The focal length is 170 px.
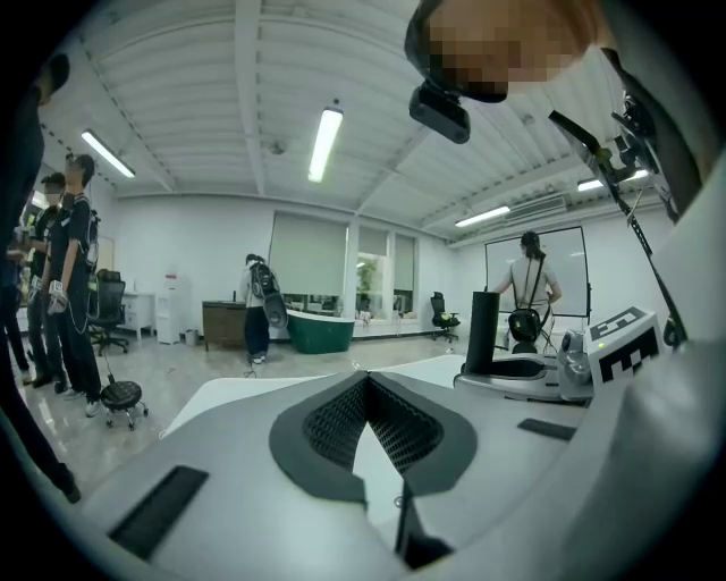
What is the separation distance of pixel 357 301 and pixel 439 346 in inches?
78.43

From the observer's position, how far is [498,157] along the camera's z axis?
164.7 cm

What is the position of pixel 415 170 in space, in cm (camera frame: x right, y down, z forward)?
(78.3, -183.5, 229.2)

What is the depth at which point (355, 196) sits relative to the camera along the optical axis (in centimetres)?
317.7

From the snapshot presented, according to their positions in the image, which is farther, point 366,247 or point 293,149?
point 366,247

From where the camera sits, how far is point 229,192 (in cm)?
240.3

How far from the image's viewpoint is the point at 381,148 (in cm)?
189.4

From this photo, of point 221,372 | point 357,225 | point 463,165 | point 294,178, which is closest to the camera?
point 221,372

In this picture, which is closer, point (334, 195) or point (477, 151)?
point (477, 151)

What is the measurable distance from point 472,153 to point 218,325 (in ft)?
14.30

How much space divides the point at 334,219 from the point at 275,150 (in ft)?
6.65

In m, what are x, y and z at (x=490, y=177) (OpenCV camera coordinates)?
(2.017, -1.799, 2.104)

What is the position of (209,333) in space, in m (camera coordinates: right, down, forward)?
(-2.339, 0.660, 2.014)

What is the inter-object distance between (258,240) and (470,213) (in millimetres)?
4398

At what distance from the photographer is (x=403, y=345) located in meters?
3.38

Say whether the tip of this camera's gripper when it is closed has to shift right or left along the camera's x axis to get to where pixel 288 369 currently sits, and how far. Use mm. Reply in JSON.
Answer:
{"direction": "left", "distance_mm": 971}

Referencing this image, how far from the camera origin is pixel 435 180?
2488mm

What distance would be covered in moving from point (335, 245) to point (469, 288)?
3.83 metres

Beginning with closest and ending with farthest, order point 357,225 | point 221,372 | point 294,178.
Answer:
point 221,372 < point 294,178 < point 357,225

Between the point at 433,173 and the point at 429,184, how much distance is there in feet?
1.00

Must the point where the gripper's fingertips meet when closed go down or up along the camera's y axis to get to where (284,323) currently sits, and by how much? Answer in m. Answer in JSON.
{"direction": "down", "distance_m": 0.392}

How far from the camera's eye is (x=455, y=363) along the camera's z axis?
102.8 cm

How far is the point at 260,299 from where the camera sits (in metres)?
1.96

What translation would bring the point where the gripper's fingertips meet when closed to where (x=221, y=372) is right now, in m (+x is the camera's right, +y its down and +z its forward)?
(-1.648, 0.906, 1.401)

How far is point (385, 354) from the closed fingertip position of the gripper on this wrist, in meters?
2.92

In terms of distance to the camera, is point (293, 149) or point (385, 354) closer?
point (293, 149)

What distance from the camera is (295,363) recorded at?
2.15m
